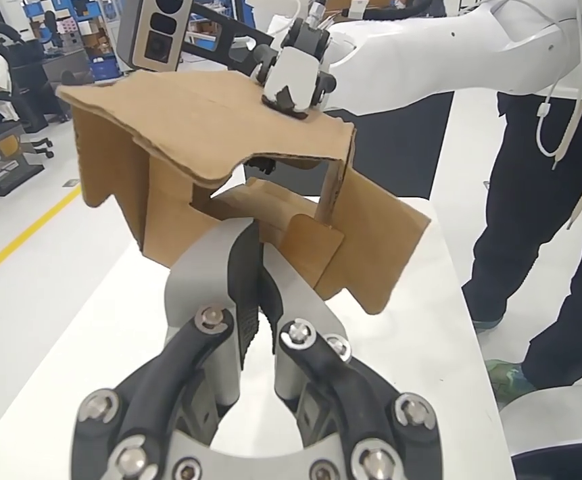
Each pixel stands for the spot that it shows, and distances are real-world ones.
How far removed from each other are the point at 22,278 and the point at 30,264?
0.386ft

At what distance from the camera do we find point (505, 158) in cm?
80.3

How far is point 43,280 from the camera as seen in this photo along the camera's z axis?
150.6 centimetres

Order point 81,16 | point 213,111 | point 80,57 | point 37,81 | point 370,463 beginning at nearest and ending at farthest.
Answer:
point 370,463 < point 213,111 < point 37,81 < point 80,57 < point 81,16

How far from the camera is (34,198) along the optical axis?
2182 mm

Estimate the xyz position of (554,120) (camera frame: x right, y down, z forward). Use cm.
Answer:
(49.6, -22.6, 63.5)

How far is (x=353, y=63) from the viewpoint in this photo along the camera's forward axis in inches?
12.30

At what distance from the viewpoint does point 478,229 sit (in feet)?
5.494

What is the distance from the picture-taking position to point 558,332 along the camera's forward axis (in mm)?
860

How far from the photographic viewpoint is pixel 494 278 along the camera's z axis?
1.027 meters

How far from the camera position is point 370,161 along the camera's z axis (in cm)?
122.9

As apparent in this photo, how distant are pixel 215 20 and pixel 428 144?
3.572ft

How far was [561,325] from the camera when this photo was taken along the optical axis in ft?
2.786

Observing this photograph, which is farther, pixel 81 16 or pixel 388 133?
pixel 81 16

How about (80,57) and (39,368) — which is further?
(80,57)

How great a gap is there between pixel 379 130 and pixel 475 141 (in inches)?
65.02

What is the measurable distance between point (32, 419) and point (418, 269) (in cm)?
58.9

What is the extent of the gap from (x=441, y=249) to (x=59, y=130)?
4.230 m

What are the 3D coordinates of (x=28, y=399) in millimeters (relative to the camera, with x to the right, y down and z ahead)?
(-354, 215, 382)

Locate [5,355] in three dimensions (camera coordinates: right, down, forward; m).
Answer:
(-1.183, 0.482, 1.172)

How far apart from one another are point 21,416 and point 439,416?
20.24 inches

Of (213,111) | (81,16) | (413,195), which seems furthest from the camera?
(81,16)

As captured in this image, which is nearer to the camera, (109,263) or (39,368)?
(39,368)
